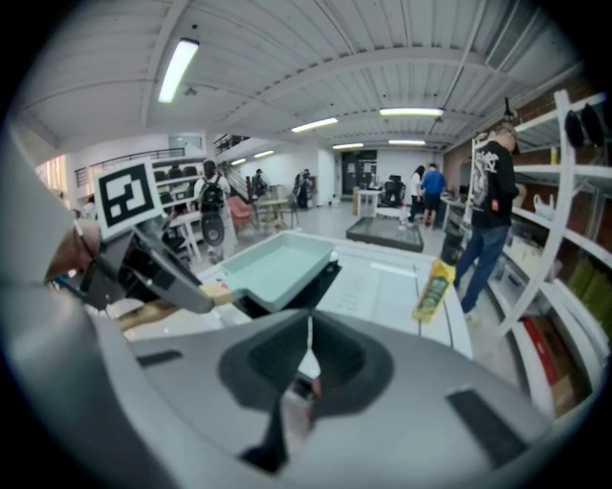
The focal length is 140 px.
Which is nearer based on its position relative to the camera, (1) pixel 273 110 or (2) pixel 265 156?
(1) pixel 273 110

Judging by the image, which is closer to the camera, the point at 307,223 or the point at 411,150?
the point at 307,223

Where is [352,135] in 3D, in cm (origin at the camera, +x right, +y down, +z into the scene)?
(158.5, -395.5, 455.3)

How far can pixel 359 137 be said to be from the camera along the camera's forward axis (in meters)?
4.526

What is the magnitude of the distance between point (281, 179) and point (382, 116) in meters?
4.267

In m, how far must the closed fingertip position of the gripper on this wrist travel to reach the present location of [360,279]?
0.230

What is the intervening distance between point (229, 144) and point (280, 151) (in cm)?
265.4

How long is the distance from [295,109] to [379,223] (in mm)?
3473

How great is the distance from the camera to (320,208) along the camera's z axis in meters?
5.477

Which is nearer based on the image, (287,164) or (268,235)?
(268,235)

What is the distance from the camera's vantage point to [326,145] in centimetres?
504.9

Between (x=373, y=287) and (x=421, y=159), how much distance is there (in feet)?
22.341

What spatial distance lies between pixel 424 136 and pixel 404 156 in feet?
4.233

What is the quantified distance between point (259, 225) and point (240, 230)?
55.9 centimetres

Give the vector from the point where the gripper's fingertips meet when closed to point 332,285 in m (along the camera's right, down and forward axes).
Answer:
(0.053, 0.037, 0.177)

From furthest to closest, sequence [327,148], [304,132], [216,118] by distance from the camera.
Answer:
[327,148] → [304,132] → [216,118]

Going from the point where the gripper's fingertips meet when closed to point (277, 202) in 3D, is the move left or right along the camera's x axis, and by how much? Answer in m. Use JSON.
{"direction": "left", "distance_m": 0.659}

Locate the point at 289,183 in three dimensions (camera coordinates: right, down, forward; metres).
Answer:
(-0.850, -2.348, 5.655)

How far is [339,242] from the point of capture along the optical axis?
68.6 centimetres

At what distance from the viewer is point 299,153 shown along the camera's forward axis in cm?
501.2

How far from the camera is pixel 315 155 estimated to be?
482.4 cm

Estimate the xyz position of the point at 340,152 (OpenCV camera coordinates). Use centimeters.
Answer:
(134.8, -385.9, 561.8)

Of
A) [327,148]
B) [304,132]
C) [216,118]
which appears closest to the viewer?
[216,118]

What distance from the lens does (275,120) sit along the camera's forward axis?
3.340m

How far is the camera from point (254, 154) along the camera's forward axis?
5535 mm

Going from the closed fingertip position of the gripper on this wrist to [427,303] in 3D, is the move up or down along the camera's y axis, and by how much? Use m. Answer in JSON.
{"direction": "down", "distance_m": 0.076}

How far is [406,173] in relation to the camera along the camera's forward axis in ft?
15.934
